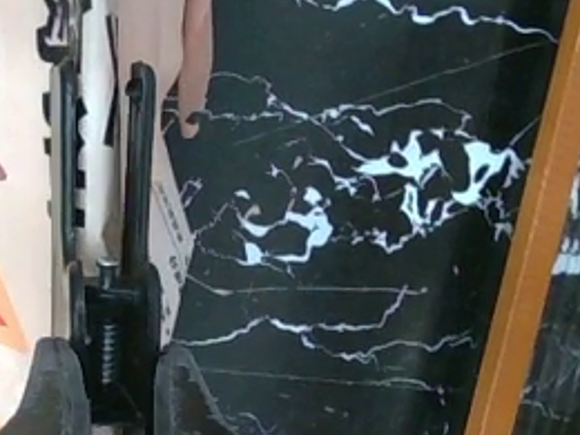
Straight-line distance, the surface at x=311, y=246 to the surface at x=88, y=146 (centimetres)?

about 22.4cm

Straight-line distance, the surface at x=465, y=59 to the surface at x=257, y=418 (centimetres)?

about 17.4cm

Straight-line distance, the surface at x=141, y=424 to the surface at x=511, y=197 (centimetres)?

about 29.8cm

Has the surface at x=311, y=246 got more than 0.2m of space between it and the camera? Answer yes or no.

yes

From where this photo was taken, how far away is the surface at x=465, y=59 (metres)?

about 0.388m

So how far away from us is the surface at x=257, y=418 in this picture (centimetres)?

about 36.2cm

